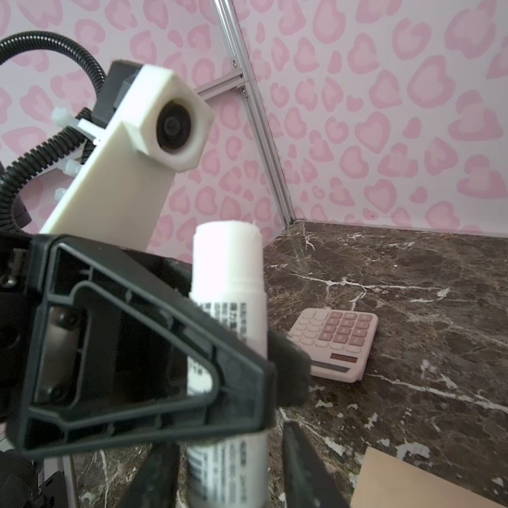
Were the white glue stick @ <227, 282> swapped with the pink calculator @ <335, 343>, would the white glue stick @ <227, 282> move toward the left side of the frame? no
Which side of centre would the pink calculator @ <335, 343> appear on in a copy of this photo wrongly mirrored left-to-right twice, right or left? right
